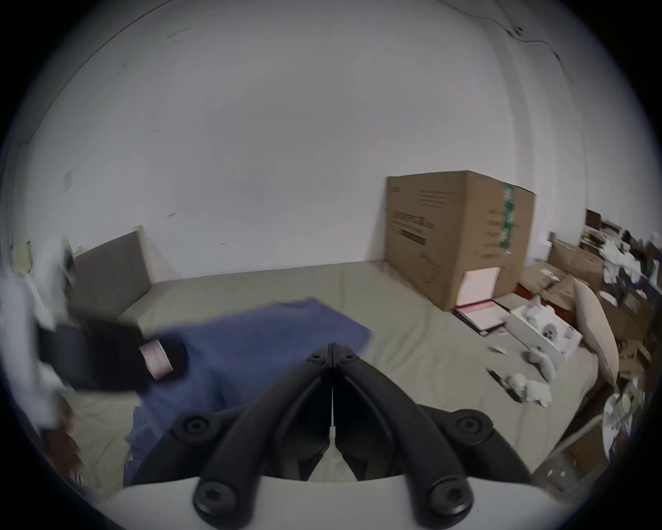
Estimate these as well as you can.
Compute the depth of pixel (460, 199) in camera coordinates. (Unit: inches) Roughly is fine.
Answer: 20 inches
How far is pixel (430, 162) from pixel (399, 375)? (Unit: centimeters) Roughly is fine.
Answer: 117 centimeters
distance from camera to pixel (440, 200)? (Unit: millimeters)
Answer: 618 millimeters
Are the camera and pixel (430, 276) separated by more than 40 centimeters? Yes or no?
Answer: Yes
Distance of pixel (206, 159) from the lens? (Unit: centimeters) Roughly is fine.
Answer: 81 centimeters
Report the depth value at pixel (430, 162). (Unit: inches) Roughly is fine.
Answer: 40 inches
